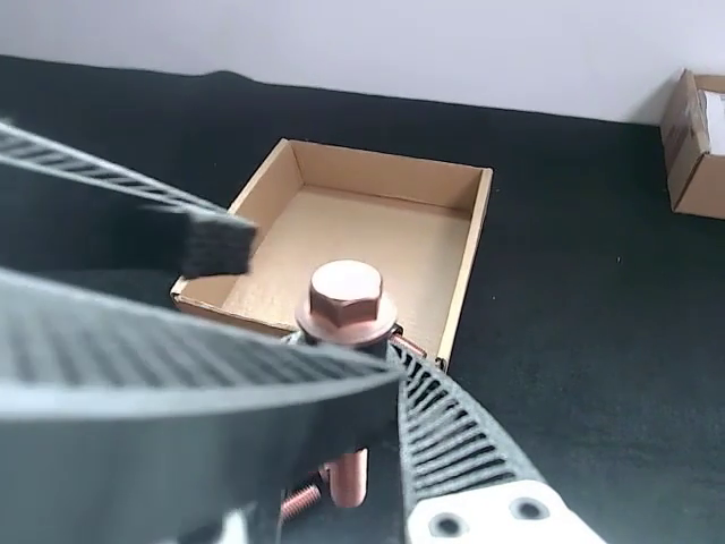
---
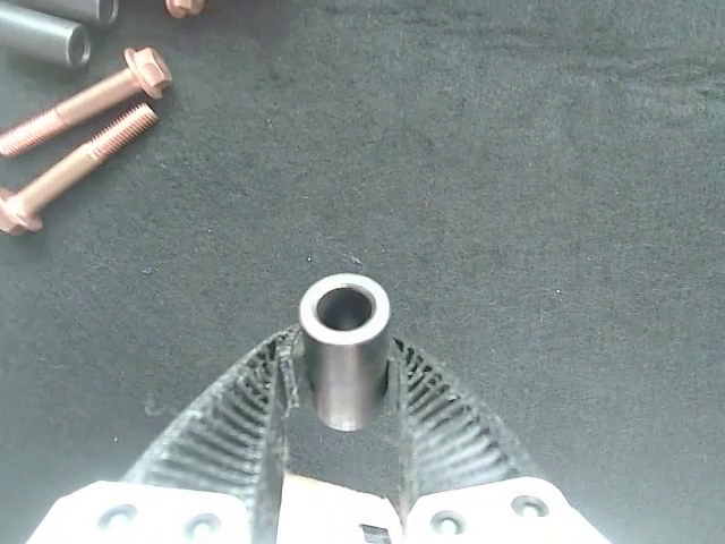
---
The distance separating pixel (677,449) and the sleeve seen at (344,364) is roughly 0.204 m.
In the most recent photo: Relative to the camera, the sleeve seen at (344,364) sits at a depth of 0.110 m.
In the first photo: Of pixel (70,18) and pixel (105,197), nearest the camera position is pixel (105,197).
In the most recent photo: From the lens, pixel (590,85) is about 0.229 m away.
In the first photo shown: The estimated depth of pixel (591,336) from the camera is 0.301 m.
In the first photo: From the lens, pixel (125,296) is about 0.345 m away.
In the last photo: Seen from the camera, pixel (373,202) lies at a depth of 0.225 m.
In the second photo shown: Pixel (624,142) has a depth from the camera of 0.231 m.
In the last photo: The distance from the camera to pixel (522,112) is 0.228 m.
